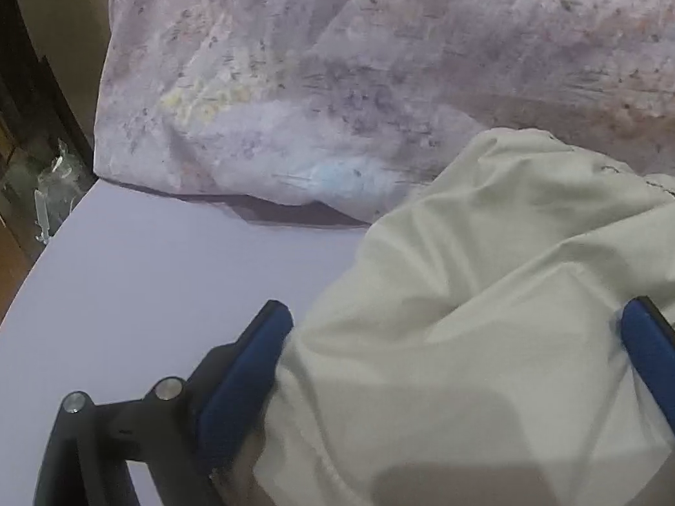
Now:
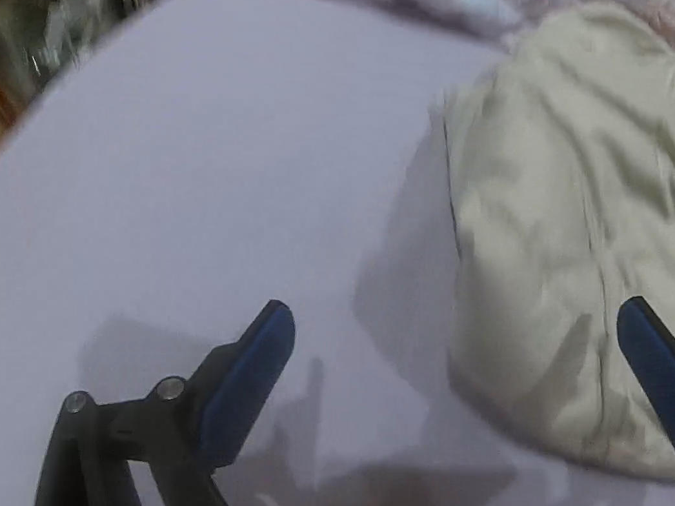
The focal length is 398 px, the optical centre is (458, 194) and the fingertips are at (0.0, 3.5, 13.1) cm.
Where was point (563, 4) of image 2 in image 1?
[456, 139]
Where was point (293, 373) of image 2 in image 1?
out of view
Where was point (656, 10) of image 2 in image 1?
[617, 96]
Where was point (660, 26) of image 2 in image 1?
[632, 125]
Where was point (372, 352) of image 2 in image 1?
out of view
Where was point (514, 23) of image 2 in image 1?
[390, 193]
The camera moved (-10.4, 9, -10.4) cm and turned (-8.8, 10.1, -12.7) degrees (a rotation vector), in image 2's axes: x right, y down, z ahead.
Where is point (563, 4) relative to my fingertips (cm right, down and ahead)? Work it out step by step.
In image 1: (456, 139)
Lens distortion: too large to triangulate
Depth by eye ≈ 26.9 cm
Right of the camera ≈ 8.0 cm
Down from the camera ≈ -14.4 cm
From the fingertips = (right, down, depth) − fingertips = (8.0, -14.4, 26.9) − (0.0, 3.5, 13.1) = (8.0, -17.9, 13.8) cm
Between the fingers? no
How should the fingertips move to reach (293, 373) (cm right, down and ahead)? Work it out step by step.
In image 1: out of view, so can't triangulate
Depth by eye ≈ 13.7 cm
Right of the camera ≈ -6.5 cm
Down from the camera ≈ 7.1 cm
From the fingertips = (right, down, depth) − fingertips = (-6.5, 7.1, 13.7) − (0.0, 3.5, 13.1) = (-6.5, 3.6, 0.6) cm
Between the fingers? no
